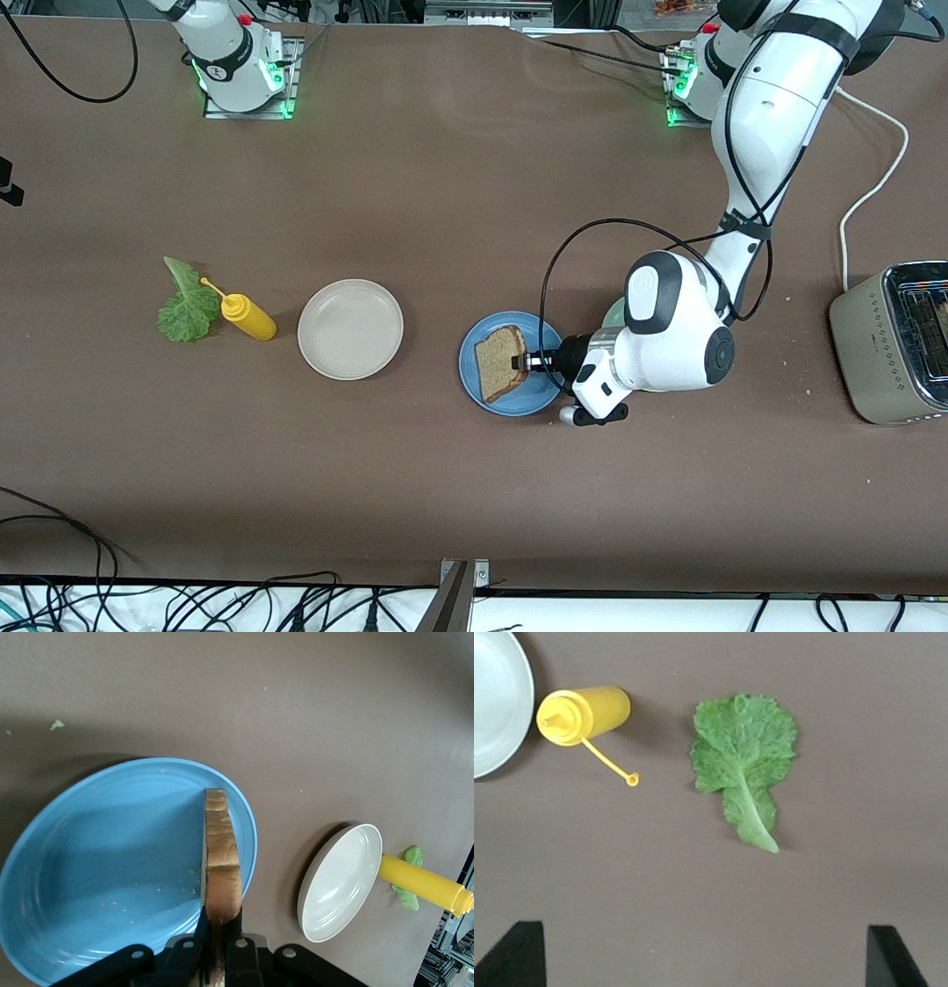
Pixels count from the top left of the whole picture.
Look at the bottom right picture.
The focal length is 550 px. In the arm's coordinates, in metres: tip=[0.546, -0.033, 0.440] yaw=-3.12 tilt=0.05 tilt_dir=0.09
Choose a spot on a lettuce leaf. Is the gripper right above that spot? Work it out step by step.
Lettuce leaf: pixel (744, 753)
Spot straight below the gripper: (752, 746)
Gap right in the image ≈ -0.008 m
Gap up in the image ≈ -0.007 m
Image right, in the arm's axes = (cos(yaw), sin(yaw)) = (cos(-3.12), sin(-3.12)) = (-1.000, -0.022)
Image up, in the arm's axes = (-sin(yaw), cos(yaw)) = (0.022, -1.000)
Move = gap right × image right + gap up × image up = -0.008 × (-1.000, -0.022) + (-0.007) × (0.022, -1.000) = (0.008, 0.007) m
Goal = tip + move = (0.546, -0.033) + (0.008, 0.007) = (0.554, -0.026) m
Distance to move = √(0.008² + 0.007²) = 0.011 m
Lined up (within 0.02 m)? 0.011 < 0.02, so yes
